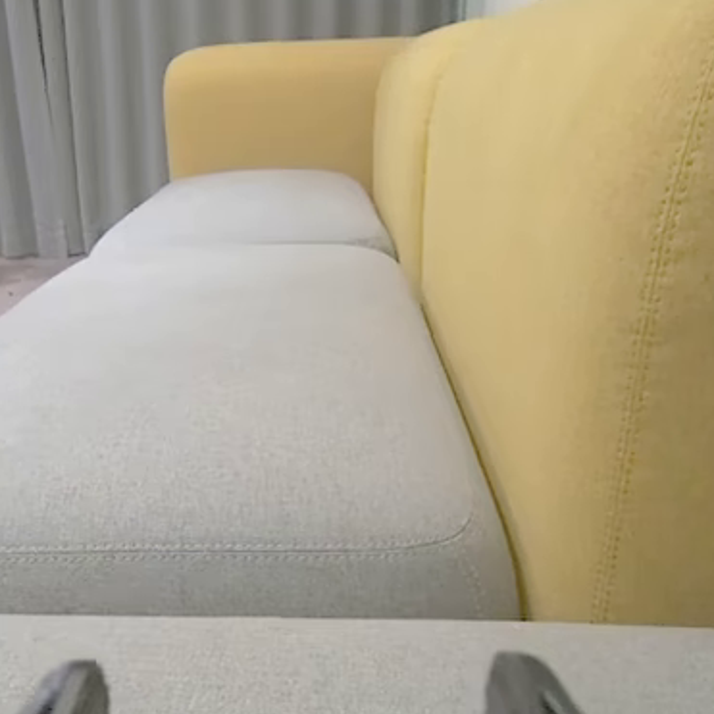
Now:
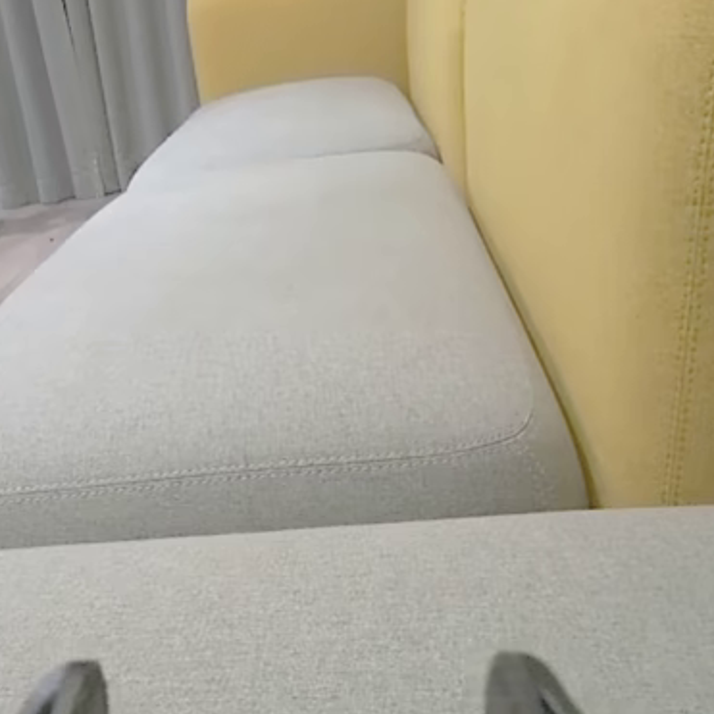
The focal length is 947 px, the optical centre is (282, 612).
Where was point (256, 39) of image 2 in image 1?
[229, 125]
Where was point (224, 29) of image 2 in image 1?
[197, 113]
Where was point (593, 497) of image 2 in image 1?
[525, 605]
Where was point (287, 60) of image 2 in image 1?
[257, 148]
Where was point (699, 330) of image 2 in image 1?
[636, 452]
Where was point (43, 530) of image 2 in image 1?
out of view
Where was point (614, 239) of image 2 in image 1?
[559, 357]
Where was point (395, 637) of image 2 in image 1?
out of view
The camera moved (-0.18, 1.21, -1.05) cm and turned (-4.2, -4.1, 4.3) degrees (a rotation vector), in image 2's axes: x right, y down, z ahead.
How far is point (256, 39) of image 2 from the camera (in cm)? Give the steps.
In image 1: (229, 125)
Lens distortion: small
Without the rotation = (229, 125) rotated by (4.2, 4.1, -4.3) degrees = (256, 38)
Disparity in y = 38 − 39 = -1 px, too small to triangulate
Depth by eye ≈ 261.6 cm
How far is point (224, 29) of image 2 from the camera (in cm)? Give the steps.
In image 1: (197, 113)
Lens distortion: small
Without the rotation = (197, 113) rotated by (4.2, 4.1, -4.3) degrees = (222, 29)
Disparity in x = 222 − 224 = -2 px, too small to triangulate
Depth by eye ≈ 262.9 cm
